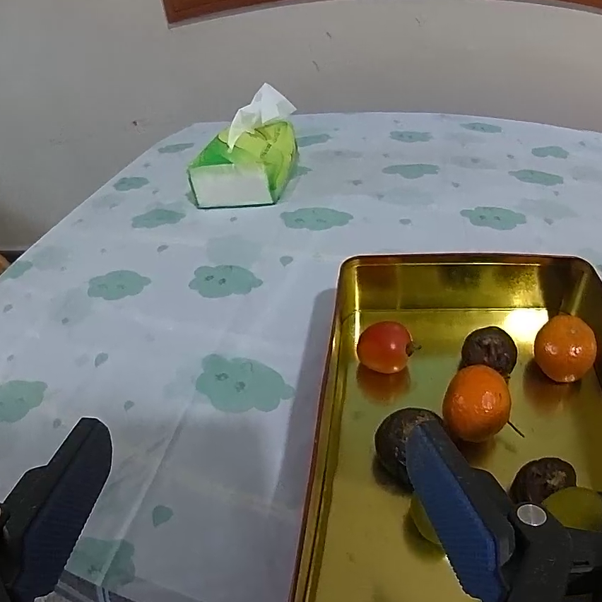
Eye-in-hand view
Input: I'm about to grab the red tomato seen at (x=386, y=345). How wide is it?
Output: 3.2 cm
Input: What's the range from the camera to the green tissue pack?
Output: 43.6 cm
Input: Estimate depth: the green fruit seen at (x=579, y=507).
Output: 12.5 cm
